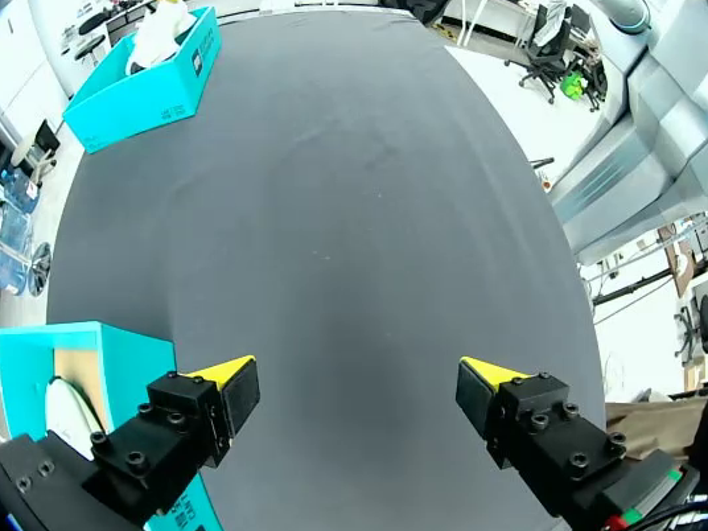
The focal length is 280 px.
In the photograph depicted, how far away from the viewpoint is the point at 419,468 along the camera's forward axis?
27.2 cm

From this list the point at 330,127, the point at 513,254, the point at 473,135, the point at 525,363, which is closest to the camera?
the point at 525,363

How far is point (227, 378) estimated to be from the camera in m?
0.079

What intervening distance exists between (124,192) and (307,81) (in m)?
0.417

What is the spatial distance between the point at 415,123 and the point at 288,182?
0.263 m

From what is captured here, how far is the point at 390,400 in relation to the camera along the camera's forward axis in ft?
0.985

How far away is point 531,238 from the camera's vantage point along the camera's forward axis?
15.82 inches

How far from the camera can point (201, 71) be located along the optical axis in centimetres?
42.6

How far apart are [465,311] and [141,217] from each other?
19.72 inches

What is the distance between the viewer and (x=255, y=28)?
0.582 metres

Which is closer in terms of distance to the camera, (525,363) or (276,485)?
(276,485)

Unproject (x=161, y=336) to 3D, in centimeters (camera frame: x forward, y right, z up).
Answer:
(29.2, -24.9, -9.3)

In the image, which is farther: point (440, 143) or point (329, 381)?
point (440, 143)

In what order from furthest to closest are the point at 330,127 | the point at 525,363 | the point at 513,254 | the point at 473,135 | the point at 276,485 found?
1. the point at 473,135
2. the point at 330,127
3. the point at 513,254
4. the point at 525,363
5. the point at 276,485

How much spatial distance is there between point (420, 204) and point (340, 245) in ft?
0.449

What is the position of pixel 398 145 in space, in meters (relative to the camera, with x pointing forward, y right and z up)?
(0.434, 0.074, 0.200)

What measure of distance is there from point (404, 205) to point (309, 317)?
0.206 metres

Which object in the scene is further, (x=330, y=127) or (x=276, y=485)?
(x=330, y=127)

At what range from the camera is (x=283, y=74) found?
19.12 inches

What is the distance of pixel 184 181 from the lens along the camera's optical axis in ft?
1.217

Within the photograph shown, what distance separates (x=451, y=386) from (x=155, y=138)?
0.650 meters

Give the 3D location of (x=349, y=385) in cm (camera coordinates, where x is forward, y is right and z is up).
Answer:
(30.3, -0.6, -13.8)

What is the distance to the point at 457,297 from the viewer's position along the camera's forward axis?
35.3 centimetres
